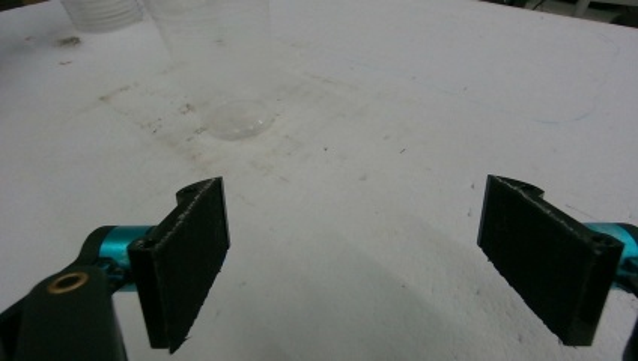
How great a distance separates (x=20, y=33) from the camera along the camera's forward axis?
34.5 centimetres

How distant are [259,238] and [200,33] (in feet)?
0.35

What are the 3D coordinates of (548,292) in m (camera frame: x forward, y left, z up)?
(0.075, -0.053, -0.026)

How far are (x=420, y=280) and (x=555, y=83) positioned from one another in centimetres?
20.1

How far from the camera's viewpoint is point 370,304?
127 millimetres

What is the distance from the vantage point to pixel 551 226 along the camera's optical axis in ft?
0.24

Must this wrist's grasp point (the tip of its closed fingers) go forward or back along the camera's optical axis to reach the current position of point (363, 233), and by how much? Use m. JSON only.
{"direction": "forward", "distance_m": 0.038}

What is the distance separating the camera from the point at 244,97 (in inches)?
7.75

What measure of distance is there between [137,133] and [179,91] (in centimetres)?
5.4

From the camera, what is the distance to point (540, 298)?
3.05 inches

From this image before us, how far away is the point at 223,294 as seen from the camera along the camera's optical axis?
0.13 meters

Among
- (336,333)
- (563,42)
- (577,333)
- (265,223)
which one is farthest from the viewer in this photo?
(563,42)

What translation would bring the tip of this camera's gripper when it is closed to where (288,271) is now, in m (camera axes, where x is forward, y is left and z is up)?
(0.026, 0.022, -0.032)

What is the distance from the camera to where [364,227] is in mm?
153

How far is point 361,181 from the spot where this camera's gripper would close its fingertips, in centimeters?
6.3

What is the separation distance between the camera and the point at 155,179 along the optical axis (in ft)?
0.59

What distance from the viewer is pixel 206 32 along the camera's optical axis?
6.47 inches

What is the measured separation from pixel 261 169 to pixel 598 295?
0.493 ft

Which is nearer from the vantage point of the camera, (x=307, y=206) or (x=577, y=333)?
(x=577, y=333)

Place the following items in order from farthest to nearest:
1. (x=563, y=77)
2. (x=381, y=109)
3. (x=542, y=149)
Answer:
(x=563, y=77) → (x=381, y=109) → (x=542, y=149)

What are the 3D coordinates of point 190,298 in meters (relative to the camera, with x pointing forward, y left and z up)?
(0.076, 0.030, -0.028)

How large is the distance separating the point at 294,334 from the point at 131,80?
0.24 metres

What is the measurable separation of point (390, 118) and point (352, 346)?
0.471ft

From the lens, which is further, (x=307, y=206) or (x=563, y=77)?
(x=563, y=77)

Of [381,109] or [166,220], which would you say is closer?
[166,220]

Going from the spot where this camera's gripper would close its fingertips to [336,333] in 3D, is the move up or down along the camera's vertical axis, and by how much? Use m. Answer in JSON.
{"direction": "down", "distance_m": 0.050}

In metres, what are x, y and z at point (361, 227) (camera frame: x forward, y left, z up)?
(0.153, -0.020, -0.022)
